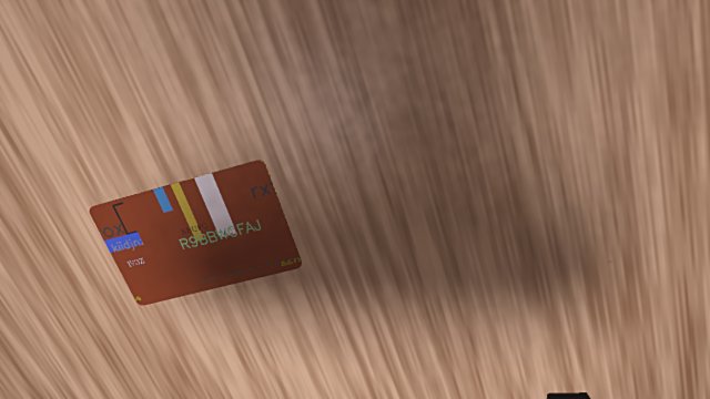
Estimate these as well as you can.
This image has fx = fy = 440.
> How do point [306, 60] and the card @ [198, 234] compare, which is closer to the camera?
point [306, 60]
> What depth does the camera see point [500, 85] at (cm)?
~17.3 cm
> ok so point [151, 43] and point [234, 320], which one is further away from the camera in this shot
point [234, 320]
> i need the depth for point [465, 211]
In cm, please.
~19.2 cm
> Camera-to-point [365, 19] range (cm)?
~16.7 cm
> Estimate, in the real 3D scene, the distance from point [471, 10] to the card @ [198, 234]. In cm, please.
~14.8 cm
